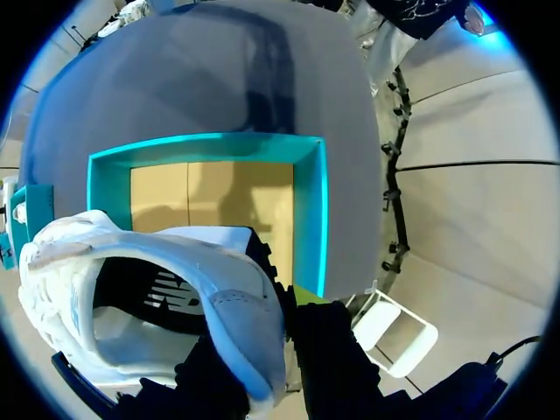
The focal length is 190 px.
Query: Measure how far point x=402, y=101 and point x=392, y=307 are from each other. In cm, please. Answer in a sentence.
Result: Point x=402, y=101 and point x=392, y=307 sit about 183.0 cm from each other.
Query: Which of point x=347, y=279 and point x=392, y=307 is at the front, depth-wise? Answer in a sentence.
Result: Between point x=347, y=279 and point x=392, y=307, the one more in the foreground is point x=347, y=279.
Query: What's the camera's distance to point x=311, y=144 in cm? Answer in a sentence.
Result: The camera sees point x=311, y=144 at a depth of 23.9 cm.
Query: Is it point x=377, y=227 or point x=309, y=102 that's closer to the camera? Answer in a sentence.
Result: Comparing point x=377, y=227 and point x=309, y=102, the smaller distance from the camera belongs to point x=309, y=102.
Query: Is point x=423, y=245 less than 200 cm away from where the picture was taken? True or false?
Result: true
